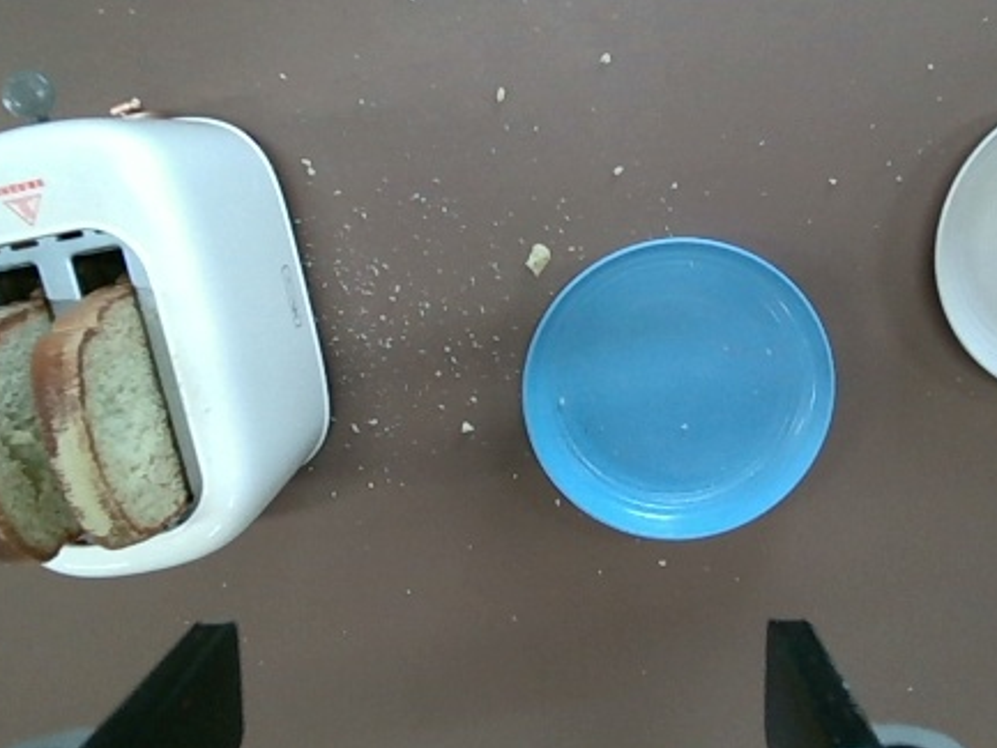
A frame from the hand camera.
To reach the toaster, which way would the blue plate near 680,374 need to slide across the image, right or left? left
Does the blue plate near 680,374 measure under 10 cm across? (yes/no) no
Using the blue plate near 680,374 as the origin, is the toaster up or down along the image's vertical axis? up
